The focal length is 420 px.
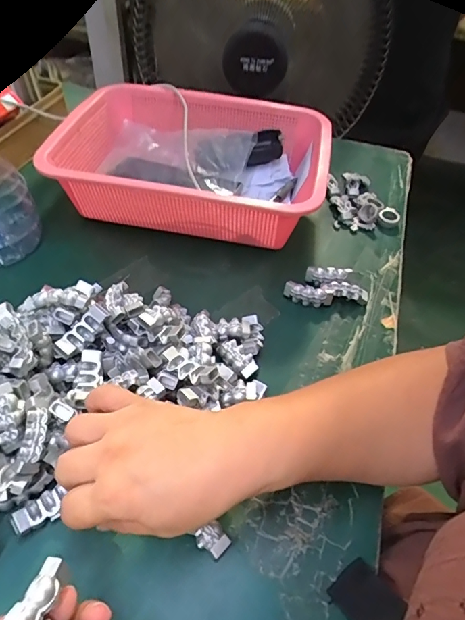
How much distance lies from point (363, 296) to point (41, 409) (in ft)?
1.020

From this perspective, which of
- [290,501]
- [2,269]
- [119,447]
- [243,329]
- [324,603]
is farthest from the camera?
[2,269]

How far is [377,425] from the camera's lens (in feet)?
0.911

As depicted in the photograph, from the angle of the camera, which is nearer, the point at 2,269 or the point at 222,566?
the point at 222,566

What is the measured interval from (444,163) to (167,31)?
185.9 cm

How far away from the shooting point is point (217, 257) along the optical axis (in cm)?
47.1

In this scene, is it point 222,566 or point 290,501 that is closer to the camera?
point 222,566

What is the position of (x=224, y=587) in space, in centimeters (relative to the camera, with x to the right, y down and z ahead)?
(-0.5, 17.7, 26.7)

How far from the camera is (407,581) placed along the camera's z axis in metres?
0.275

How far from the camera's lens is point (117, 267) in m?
0.454

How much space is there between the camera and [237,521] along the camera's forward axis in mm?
293

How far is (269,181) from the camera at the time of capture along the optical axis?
52.1cm

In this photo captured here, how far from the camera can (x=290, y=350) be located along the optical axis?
1.274 feet

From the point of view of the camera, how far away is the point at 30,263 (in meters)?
0.449

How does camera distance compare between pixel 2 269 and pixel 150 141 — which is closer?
pixel 2 269

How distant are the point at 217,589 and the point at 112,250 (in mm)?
342

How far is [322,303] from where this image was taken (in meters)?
0.422

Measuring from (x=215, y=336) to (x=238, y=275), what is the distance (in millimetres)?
102

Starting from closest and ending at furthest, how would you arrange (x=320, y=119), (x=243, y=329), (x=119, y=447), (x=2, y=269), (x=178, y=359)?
1. (x=119, y=447)
2. (x=178, y=359)
3. (x=243, y=329)
4. (x=2, y=269)
5. (x=320, y=119)

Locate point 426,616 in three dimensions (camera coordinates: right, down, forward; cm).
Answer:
(9.4, 14.8, 20.2)

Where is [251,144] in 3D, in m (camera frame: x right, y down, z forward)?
(0.022, -0.195, 0.495)

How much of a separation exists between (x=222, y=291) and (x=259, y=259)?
72 mm

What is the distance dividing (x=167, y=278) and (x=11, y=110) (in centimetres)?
28.2
